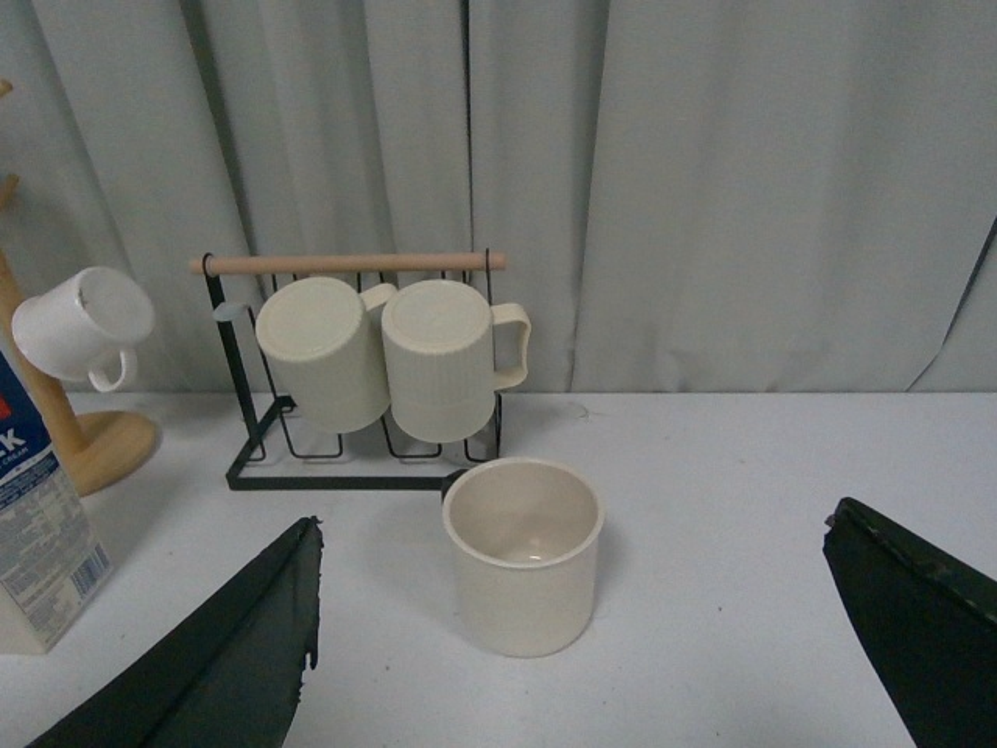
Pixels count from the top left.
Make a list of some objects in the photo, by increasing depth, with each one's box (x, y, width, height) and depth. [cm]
milk carton: [0, 355, 112, 299], 38.3 cm
white mug: [255, 276, 141, 157], 41.8 cm
white mug: [382, 279, 149, 164], 42.0 cm
white mug: [442, 458, 164, 200], 43.0 cm
white mug: [11, 266, 143, 127], 44.8 cm
black metal dish rack: [199, 251, 303, 240], 52.8 cm
wooden mug tree: [0, 175, 157, 321], 54.6 cm

